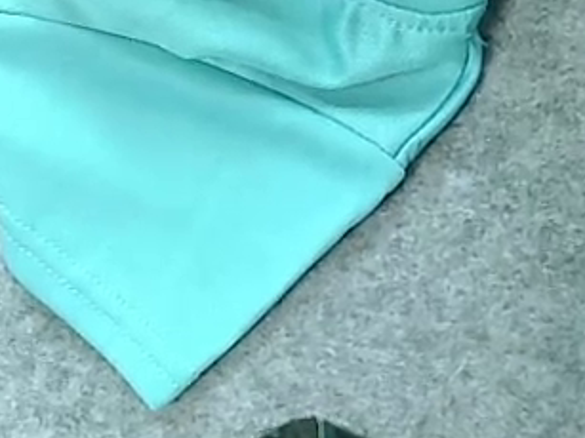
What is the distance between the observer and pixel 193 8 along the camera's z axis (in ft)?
0.797

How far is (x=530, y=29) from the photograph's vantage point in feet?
0.774

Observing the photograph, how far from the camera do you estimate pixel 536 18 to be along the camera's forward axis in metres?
0.235

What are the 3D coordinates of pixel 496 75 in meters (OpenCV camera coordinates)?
(0.056, -0.040, 0.238)

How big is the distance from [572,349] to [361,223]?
2.71 inches

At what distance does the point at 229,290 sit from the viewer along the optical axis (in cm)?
25.1

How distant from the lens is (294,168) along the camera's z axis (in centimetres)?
24.6

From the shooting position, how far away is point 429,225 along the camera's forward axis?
241 millimetres

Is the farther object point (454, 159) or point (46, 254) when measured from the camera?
point (46, 254)

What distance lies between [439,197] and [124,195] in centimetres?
9.2

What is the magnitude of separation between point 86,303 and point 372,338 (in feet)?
0.284

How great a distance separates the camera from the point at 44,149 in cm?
26.2

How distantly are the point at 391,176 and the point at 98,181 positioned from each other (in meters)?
0.087

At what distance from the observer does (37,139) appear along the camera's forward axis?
10.32 inches

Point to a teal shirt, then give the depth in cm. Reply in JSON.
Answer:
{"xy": [201, 82], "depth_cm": 25.2}

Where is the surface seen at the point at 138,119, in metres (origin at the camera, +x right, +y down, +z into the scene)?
(-0.044, -0.028, 0.257)

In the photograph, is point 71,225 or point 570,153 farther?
point 71,225
